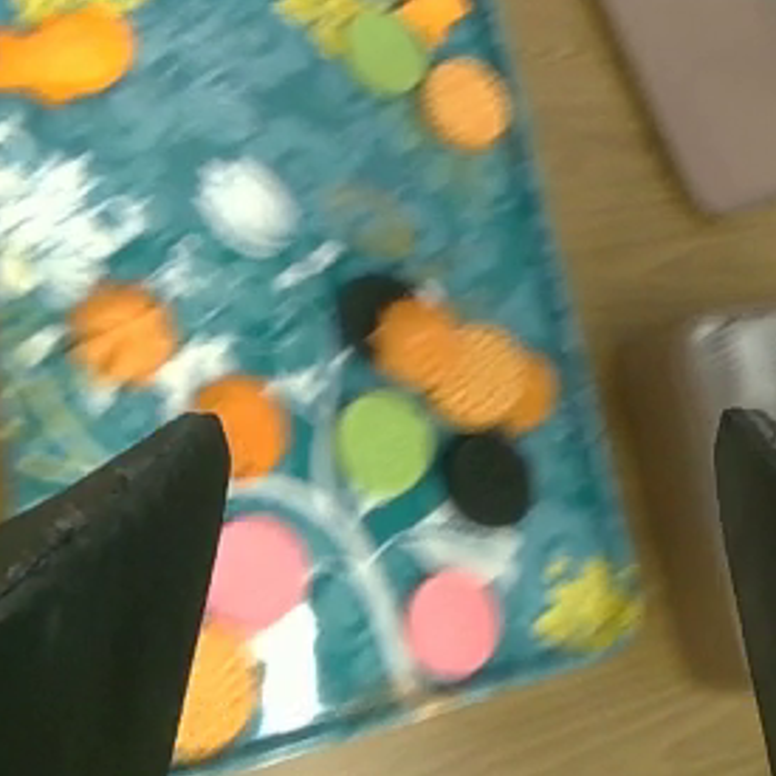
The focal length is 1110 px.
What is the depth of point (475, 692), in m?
0.463
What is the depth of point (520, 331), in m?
0.544
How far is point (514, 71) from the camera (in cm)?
59.6
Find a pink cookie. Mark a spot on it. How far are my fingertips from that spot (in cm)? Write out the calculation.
Where the fingertips would meet: pixel (467, 436), depth ≈ 14.9 cm
Pink cookie: pixel (255, 591), depth ≈ 43.3 cm
Ahead = object depth - fingertip depth = 43.3 - 14.9 = 28.4 cm
Right of the fingertips ≈ -8.7 cm
Down from the fingertips ≈ 9.5 cm
Total distance = √(ahead² + right² + down²) = √(28.4² + (-8.7)² + 9.5²) = 31.2 cm
